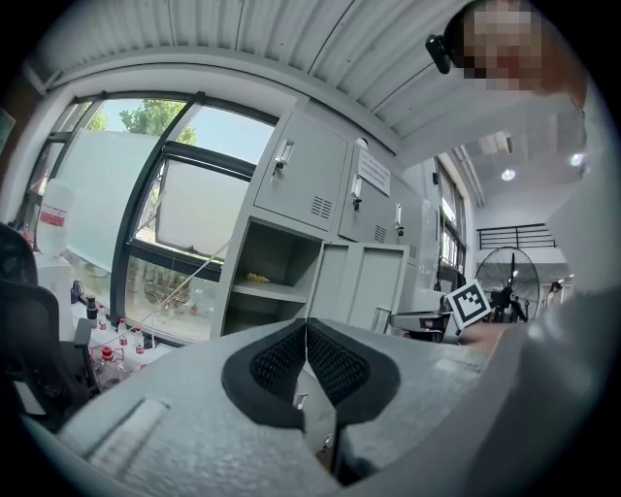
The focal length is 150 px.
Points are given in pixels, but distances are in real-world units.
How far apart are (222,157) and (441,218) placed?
3.874 meters

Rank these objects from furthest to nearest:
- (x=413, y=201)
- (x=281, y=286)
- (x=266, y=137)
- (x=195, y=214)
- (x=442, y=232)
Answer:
(x=442, y=232)
(x=266, y=137)
(x=195, y=214)
(x=413, y=201)
(x=281, y=286)

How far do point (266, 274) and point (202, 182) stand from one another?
0.963m

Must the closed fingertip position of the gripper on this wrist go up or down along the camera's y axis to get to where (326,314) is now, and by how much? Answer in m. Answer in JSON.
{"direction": "down", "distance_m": 0.153}

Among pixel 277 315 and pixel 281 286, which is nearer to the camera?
pixel 281 286

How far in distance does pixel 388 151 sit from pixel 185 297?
8.135 feet

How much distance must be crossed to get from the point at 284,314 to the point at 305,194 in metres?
0.566

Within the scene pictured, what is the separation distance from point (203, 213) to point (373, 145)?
5.720ft

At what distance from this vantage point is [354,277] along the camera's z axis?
377mm

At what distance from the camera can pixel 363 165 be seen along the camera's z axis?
22.01 inches

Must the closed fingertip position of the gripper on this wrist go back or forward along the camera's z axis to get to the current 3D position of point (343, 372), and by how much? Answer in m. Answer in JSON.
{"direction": "back", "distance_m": 0.045}

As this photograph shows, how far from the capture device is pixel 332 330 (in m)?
0.086

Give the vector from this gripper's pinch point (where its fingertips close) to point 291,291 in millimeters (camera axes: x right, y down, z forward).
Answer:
(-73, 118, 431)

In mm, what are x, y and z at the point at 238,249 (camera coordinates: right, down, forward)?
(-192, 9, 376)

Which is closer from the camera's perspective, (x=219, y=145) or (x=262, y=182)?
(x=262, y=182)

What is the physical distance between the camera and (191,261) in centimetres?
87.1

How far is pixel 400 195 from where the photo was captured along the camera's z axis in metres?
0.668

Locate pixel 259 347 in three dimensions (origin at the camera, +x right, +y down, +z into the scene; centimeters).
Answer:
(-2.6, 5.2, 6.6)

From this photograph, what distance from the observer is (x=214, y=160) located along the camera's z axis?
937 mm

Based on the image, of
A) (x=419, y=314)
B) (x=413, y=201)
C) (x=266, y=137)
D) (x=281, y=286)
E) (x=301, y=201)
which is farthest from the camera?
(x=266, y=137)

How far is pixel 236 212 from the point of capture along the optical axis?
1124mm

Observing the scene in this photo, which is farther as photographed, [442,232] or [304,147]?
[442,232]

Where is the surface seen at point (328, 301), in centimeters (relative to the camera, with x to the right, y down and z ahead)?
(6.0, 16.6, 42.5)

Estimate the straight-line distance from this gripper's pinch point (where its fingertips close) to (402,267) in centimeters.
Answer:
28.0

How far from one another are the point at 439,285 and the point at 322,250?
227.5cm

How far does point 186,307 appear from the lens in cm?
96.9

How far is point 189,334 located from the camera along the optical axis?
3.077 feet
